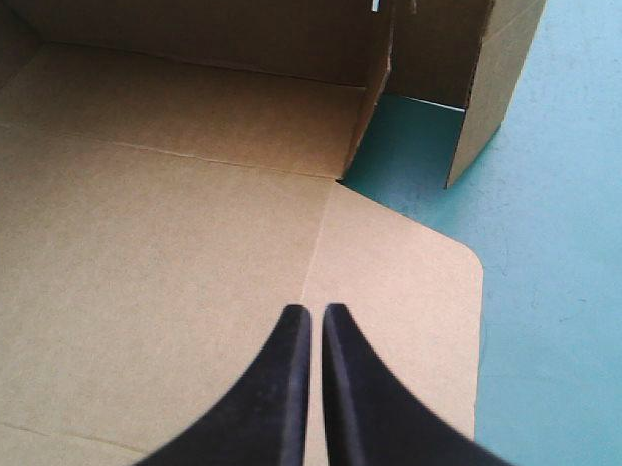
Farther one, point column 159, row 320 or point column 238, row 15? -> point column 238, row 15
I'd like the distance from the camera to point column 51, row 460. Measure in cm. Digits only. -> 24.3
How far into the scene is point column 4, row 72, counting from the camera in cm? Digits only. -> 37.9
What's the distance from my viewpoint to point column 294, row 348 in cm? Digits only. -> 9.6
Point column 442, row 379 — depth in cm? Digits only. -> 26.2
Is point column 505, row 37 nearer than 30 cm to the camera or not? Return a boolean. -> true
